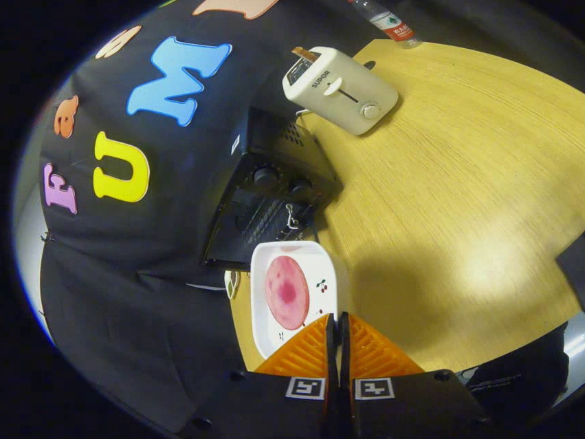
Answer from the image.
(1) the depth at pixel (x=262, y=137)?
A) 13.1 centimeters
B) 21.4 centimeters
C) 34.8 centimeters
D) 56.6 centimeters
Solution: C
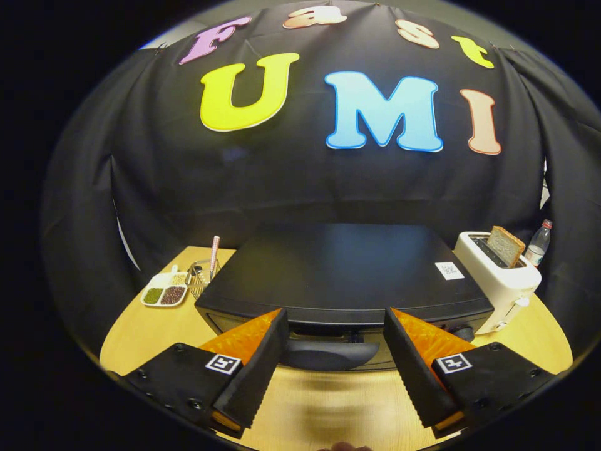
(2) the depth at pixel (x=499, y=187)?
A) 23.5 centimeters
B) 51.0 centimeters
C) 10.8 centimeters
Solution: B
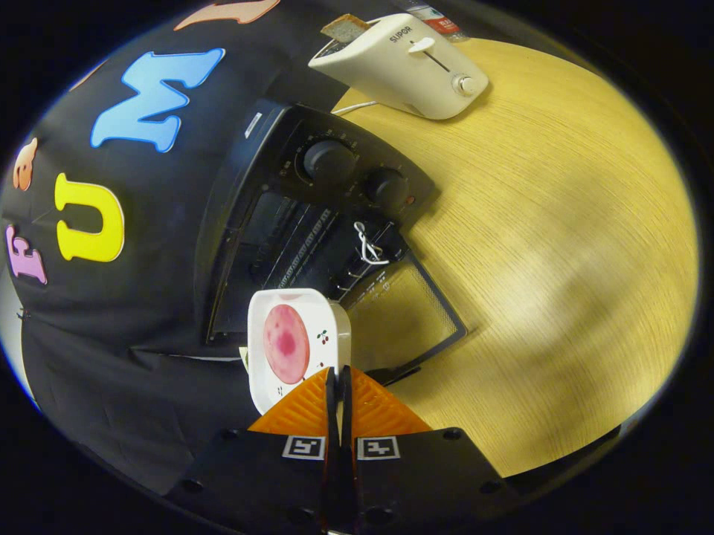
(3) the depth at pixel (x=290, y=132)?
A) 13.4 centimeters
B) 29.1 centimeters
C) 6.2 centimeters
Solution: A
